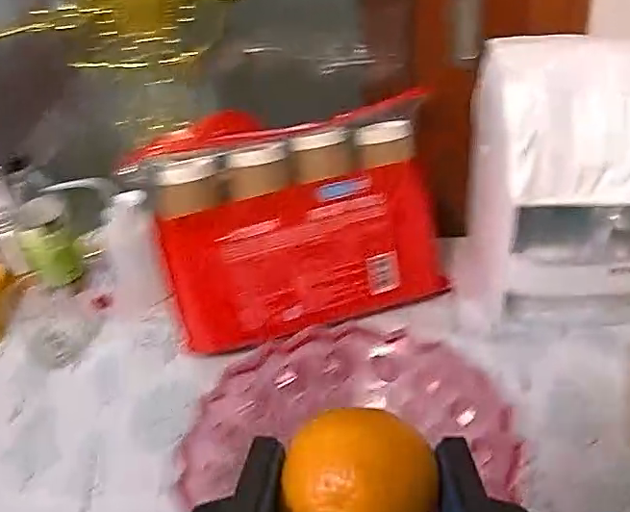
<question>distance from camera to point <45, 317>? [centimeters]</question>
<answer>About 67.5 cm.</answer>
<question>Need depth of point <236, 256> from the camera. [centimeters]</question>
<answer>About 56.1 cm.</answer>
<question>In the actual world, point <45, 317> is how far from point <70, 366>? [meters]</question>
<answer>About 0.093 m.</answer>
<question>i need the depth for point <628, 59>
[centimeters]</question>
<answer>About 43.7 cm.</answer>
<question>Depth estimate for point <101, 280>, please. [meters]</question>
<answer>About 0.708 m.</answer>
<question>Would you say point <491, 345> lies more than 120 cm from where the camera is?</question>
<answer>Nope.</answer>
